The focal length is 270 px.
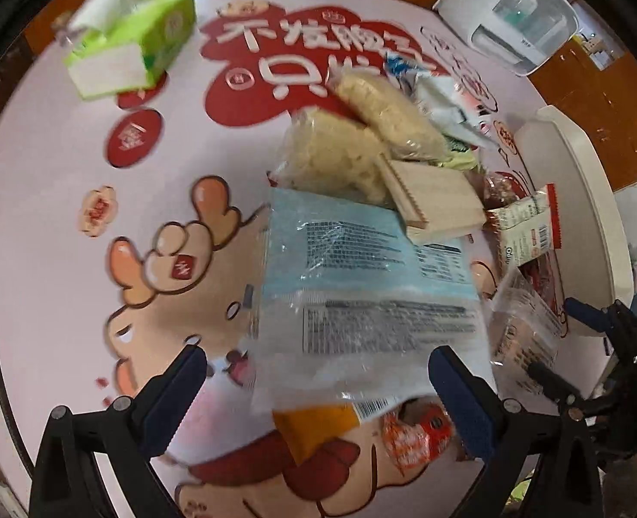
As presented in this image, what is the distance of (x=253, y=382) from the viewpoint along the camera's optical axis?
146 mm

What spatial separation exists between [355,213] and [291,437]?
13.7cm

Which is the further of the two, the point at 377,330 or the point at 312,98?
the point at 312,98

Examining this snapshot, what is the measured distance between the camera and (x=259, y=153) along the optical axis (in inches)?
7.13

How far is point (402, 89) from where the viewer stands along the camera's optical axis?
0.238 meters

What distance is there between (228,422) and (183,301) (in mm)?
81

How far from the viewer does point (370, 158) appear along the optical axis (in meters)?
0.170

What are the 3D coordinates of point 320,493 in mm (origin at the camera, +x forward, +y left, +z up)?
(135, -3, -167)

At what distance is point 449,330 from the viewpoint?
0.130 m

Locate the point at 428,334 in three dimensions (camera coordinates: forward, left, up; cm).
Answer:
(12.6, -5.7, -3.9)

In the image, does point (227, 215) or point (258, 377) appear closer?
point (258, 377)

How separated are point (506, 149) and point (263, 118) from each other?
30.9cm

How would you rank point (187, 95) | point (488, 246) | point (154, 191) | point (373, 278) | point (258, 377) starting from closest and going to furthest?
point (258, 377), point (373, 278), point (154, 191), point (187, 95), point (488, 246)

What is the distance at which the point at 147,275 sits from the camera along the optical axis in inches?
5.71

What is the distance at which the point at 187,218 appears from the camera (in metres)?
0.159

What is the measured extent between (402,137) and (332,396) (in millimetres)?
163

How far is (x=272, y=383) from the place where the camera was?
11.1cm

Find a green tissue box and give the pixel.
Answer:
(130, 53)
